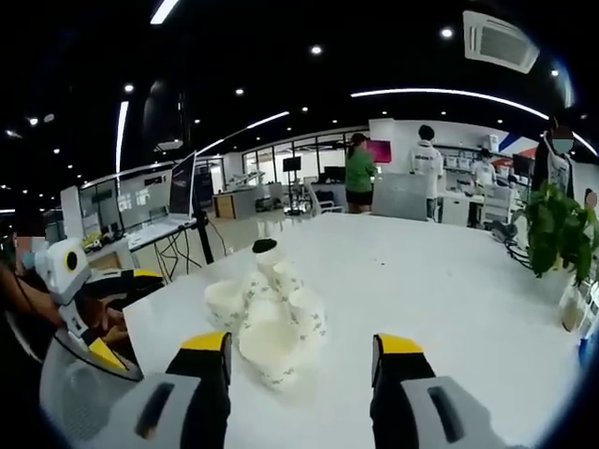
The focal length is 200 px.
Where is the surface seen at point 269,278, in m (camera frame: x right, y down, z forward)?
(-0.066, 0.080, 0.404)

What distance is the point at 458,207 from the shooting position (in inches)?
76.95

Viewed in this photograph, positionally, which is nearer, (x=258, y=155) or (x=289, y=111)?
(x=289, y=111)

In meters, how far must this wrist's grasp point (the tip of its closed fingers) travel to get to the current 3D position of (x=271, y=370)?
0.124

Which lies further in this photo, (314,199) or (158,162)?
(158,162)

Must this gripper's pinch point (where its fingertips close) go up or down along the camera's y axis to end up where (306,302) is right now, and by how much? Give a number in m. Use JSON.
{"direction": "down", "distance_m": 0.036}

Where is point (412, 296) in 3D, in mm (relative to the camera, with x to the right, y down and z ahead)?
(249, 125, 376)

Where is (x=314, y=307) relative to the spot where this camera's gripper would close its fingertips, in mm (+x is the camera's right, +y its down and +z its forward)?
(8, 43, 147)

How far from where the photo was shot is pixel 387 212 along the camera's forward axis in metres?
1.432

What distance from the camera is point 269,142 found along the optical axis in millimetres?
5195

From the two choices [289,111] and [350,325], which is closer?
[350,325]

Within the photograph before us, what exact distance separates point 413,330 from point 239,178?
528.5 centimetres

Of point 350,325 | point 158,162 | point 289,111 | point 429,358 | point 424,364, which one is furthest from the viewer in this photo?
point 158,162

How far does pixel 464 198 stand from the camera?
1.899 m

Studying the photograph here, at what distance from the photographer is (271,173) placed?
5335mm

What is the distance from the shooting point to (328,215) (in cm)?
120.1

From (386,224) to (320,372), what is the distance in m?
0.841

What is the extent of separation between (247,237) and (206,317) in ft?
9.643

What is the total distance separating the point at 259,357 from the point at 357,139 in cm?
240.7

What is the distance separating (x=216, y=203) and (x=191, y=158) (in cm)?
466.4

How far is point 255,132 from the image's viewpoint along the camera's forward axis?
4911 millimetres

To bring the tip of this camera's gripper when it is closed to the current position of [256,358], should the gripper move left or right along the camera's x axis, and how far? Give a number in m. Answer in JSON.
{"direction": "left", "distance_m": 0.060}

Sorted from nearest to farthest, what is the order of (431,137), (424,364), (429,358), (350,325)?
(424,364), (429,358), (350,325), (431,137)

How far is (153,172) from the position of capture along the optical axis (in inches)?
164.69

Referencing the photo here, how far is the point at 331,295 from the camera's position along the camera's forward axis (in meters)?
0.425

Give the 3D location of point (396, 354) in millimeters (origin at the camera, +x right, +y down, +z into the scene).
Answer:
(50, 60, 81)

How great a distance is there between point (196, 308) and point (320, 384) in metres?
0.333
